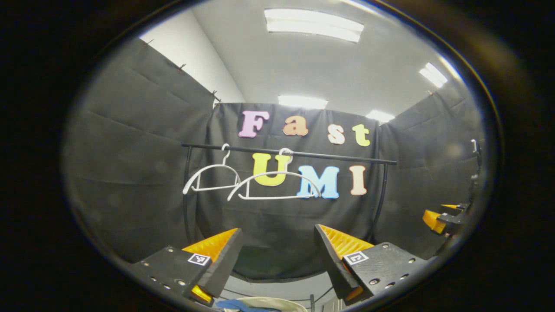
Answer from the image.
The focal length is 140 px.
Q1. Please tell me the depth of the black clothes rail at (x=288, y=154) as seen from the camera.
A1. 52.4 centimeters

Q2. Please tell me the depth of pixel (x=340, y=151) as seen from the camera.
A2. 122.0 centimeters

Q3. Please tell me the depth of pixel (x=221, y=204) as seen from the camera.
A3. 105.1 centimeters

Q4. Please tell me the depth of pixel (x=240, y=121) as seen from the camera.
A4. 136.8 centimeters

